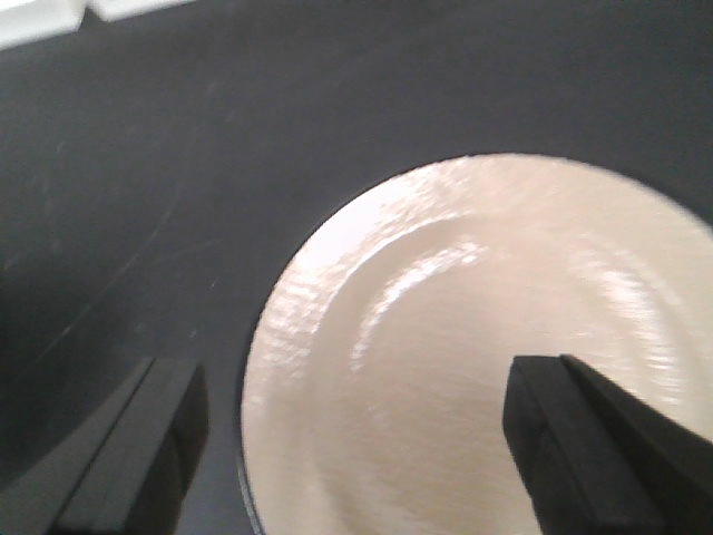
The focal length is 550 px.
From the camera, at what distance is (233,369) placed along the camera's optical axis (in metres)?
0.32

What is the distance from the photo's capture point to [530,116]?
32.7cm

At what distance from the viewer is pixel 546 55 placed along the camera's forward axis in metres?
0.34

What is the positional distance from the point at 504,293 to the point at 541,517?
0.520 feet

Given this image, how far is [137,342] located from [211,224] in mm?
86

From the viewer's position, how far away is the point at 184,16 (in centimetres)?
46.1

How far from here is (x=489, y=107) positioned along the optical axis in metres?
0.34

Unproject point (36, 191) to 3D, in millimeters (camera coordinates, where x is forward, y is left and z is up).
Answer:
(423, 242, 46)

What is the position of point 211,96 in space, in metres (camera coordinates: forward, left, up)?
(0.411, 0.107, 0.115)

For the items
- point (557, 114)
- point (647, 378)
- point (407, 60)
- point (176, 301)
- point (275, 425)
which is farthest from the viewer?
point (407, 60)

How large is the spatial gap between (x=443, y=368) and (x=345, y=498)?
6.8cm

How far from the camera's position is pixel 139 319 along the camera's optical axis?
34.8 cm

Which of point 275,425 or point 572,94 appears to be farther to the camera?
point 572,94

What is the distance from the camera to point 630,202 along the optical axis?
0.24 metres

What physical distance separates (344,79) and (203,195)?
12.5cm

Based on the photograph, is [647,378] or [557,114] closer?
[647,378]

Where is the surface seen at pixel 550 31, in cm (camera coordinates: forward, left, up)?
(34.9, -12.3, 13.8)

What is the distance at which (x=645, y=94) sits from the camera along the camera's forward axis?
0.31 meters

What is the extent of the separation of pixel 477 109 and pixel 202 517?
0.28m

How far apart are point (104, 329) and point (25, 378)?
60mm

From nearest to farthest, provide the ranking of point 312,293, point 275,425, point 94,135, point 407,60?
point 275,425 < point 312,293 < point 407,60 < point 94,135

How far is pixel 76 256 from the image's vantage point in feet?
1.26

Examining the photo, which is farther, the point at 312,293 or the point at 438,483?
the point at 312,293
